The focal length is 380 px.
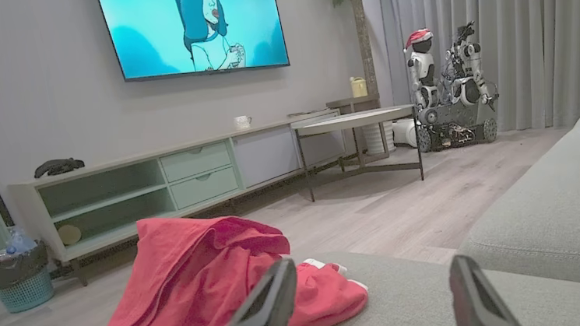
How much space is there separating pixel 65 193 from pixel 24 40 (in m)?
0.729

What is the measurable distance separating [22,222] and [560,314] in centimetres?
233.5

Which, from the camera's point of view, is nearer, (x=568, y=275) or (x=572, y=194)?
(x=568, y=275)

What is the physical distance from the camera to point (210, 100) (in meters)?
2.770

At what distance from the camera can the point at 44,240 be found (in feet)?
6.446

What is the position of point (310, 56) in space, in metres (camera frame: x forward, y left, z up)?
(3.440, -0.185, 0.869)

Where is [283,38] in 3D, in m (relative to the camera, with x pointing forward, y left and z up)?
(3.158, 0.026, 0.911)

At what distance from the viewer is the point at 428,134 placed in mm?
3302

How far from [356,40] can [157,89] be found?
6.784ft

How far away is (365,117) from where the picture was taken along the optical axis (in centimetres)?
217.6

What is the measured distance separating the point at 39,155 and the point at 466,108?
2.947 m

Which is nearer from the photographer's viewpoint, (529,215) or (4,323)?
(529,215)

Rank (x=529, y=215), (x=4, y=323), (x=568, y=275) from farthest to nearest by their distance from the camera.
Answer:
(x=4, y=323) > (x=529, y=215) > (x=568, y=275)

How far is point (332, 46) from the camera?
3.650 m

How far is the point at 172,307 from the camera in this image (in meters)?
0.347

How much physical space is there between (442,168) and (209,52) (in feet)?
5.490

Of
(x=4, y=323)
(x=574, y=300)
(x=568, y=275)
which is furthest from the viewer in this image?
(x=4, y=323)

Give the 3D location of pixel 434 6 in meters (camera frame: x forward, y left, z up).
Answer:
(3.769, -1.373, 1.482)

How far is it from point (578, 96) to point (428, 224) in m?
2.438

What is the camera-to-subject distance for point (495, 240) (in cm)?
55.7

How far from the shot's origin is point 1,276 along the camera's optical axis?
67.50 inches

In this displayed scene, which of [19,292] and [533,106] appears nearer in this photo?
[19,292]

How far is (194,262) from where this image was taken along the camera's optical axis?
37.1 cm
